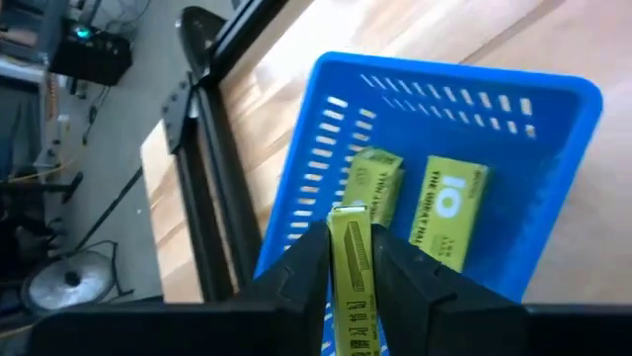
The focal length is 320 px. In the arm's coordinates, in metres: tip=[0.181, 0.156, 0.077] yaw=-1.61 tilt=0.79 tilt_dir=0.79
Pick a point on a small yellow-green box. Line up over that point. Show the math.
Small yellow-green box: pixel (350, 259)
Going straight down, the gripper lands at: (415, 234)
Error right in the picture ~ 0.009 m, after correcting for the viewing angle (in raw pixels, the point is left of the landing spot)
Error up in the picture ~ -0.007 m
Picture right, in the arm's axes = (cos(yaw), sin(yaw)) = (cos(-1.61), sin(-1.61)) = (-0.039, -0.999)
Picture up, in the arm's axes = (-sin(yaw), cos(yaw)) = (0.999, -0.039)
Move = error right * picture right + error up * picture up = 0.009 * (-0.039, -0.999) + (-0.007) * (0.999, -0.039) = (-0.007, -0.009) m
Goal = tip + move = (0.181, 0.156) + (-0.007, -0.009) = (0.174, 0.147) m
Distance to move = sqrt((-0.007)**2 + (-0.009)**2) = 0.011 m
Lined up before the move (within 0.02 m)? 0.011 < 0.02, so yes
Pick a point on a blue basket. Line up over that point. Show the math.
Blue basket: pixel (534, 148)
Going straight down, the gripper lands at: (415, 234)
Error right in the picture ~ 0.054 m
Error up in the picture ~ 0.037 m
Picture right, in the arm's axes = (cos(yaw), sin(yaw)) = (cos(-1.61), sin(-1.61)) = (-0.039, -0.999)
Picture up, in the arm's axes = (-sin(yaw), cos(yaw)) = (0.999, -0.039)
Move = error right * picture right + error up * picture up = 0.054 * (-0.039, -0.999) + 0.037 * (0.999, -0.039) = (0.035, -0.055) m
Goal = tip + move = (0.181, 0.156) + (0.035, -0.055) = (0.216, 0.101) m
Distance to move = sqrt(0.035**2 + (-0.055)**2) = 0.065 m
Lined up before the move (within 0.02 m)? 0.065 >= 0.02, so no
